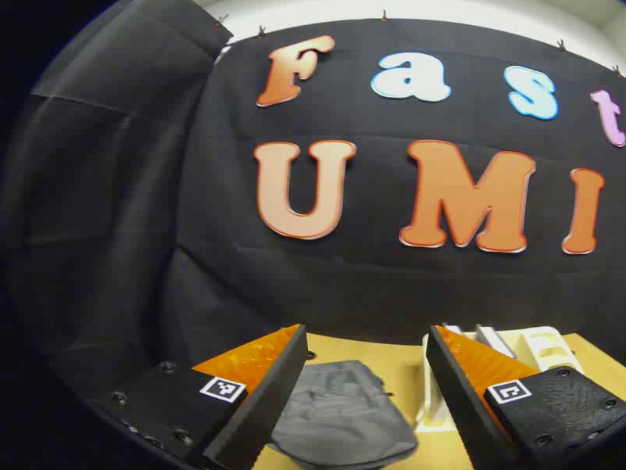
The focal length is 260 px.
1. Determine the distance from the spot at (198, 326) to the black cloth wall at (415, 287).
0.784 m
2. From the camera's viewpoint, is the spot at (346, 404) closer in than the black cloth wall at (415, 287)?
yep
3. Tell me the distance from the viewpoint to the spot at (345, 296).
0.733 m
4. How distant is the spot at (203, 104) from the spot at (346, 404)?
1.177 m
